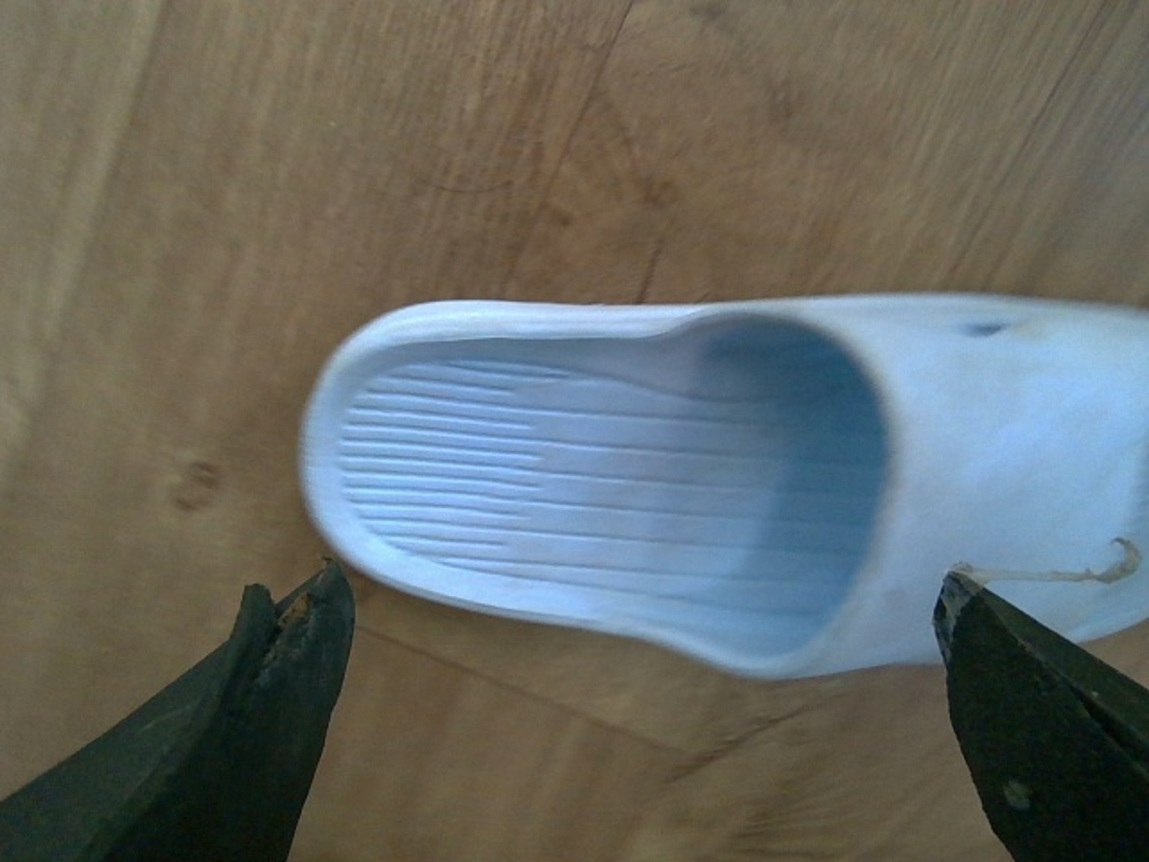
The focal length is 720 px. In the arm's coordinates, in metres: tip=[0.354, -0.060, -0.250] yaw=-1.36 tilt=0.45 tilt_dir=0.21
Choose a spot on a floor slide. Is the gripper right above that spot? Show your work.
Floor slide: pixel (611, 474)
Going straight down, the gripper lands at: (601, 493)
Offset right in the picture ≈ 0.002 m
Offset up in the picture ≈ 0.005 m
Picture right, in the arm's axes = (cos(yaw), sin(yaw)) = (cos(-1.36), sin(-1.36)) = (0.209, -0.978)
Picture up, in the arm's axes = (-sin(yaw), cos(yaw)) = (0.978, 0.209)
Move = offset right · picture right + offset up · picture up = 0.002 · (0.209, -0.978) + 0.005 · (0.978, 0.209) = (0.005, -0.001) m
New position = tip + move = (0.354, -0.060) + (0.005, -0.001) = (0.359, -0.061) m
Distance to move = √(0.005² + (-0.001)²) = 0.005 m
Lined up (within 0.02 m)? 0.005 < 0.02, so yes
